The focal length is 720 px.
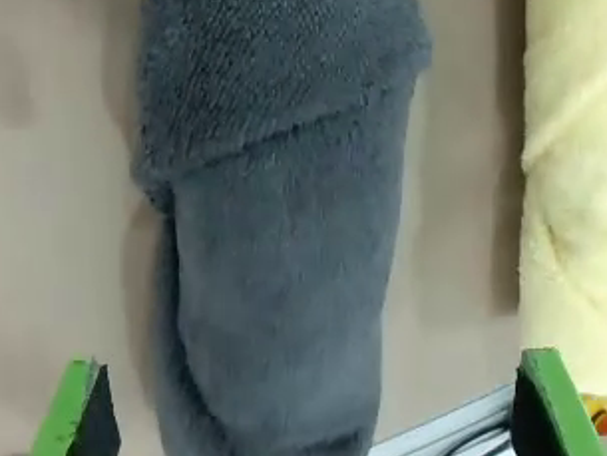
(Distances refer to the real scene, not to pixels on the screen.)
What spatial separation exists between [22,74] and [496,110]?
0.19m

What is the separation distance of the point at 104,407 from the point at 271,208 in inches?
2.86

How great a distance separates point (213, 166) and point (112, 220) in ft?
0.23

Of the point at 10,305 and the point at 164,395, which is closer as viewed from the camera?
the point at 10,305

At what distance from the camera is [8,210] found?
21.9 cm

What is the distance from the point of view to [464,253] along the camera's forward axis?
1.040 ft

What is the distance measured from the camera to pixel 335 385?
0.727 ft

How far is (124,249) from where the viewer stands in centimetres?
24.2

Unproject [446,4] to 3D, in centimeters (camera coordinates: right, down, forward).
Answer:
(5.4, -8.4, 26.0)

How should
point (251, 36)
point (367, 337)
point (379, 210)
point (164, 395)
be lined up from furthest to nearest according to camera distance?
point (164, 395) > point (367, 337) > point (379, 210) > point (251, 36)

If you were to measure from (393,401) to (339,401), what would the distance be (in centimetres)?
11.7

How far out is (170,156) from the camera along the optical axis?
182 millimetres

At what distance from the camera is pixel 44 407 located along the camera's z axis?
9.99 inches

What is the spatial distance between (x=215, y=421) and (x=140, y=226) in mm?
71

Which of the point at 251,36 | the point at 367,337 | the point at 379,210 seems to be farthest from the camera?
the point at 367,337

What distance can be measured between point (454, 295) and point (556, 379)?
20.1 centimetres

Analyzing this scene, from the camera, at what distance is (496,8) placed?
272mm

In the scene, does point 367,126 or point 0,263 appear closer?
point 367,126

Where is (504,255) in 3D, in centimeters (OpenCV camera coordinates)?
(9.4, 1.4, 32.9)

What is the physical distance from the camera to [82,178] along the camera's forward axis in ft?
0.74

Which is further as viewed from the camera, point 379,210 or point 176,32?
point 379,210

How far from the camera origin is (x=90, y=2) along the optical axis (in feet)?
0.67

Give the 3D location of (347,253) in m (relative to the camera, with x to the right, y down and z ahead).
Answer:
(0.012, 0.007, 0.199)
